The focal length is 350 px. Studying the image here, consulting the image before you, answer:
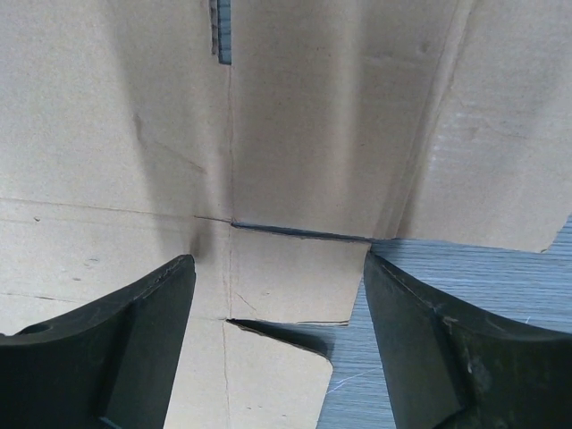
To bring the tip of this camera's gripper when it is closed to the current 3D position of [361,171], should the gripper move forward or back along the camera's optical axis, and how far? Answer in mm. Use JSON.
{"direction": "back", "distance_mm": 26}

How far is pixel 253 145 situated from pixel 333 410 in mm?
185

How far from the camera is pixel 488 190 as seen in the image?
0.405 ft

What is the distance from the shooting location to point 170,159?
0.418ft

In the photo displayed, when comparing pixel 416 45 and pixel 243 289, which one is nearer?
pixel 416 45

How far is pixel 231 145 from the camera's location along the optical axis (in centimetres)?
12.2

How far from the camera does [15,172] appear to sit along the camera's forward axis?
137 mm

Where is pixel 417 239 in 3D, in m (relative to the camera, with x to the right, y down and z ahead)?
(0.054, 0.008, 0.138)

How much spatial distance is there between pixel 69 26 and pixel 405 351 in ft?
0.454

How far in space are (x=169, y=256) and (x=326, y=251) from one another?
6.9cm

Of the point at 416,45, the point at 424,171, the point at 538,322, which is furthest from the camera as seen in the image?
the point at 538,322

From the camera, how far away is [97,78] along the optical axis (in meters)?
0.112

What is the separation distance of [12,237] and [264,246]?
0.115m

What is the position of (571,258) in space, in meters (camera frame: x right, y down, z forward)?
(0.115, 0.016, 0.137)

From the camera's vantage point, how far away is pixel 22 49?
109mm

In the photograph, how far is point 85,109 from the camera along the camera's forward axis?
119mm

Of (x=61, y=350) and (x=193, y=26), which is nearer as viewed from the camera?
(x=61, y=350)

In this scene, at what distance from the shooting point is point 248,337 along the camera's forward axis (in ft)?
0.601

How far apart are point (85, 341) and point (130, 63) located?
0.274 ft

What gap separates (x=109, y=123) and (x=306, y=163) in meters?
0.070

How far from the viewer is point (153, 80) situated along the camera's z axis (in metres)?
0.111

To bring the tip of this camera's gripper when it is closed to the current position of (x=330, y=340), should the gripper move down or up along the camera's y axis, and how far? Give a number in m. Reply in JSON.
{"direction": "down", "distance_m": 0.045}

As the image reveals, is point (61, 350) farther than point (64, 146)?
No

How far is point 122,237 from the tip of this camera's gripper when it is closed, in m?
0.067

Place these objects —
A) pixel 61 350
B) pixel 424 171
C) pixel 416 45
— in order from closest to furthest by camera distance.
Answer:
pixel 61 350 → pixel 416 45 → pixel 424 171

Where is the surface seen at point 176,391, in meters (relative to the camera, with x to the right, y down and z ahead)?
(-0.068, 0.112, 0.225)

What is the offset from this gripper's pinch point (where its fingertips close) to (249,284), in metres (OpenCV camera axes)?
(-0.012, 0.012, 0.012)
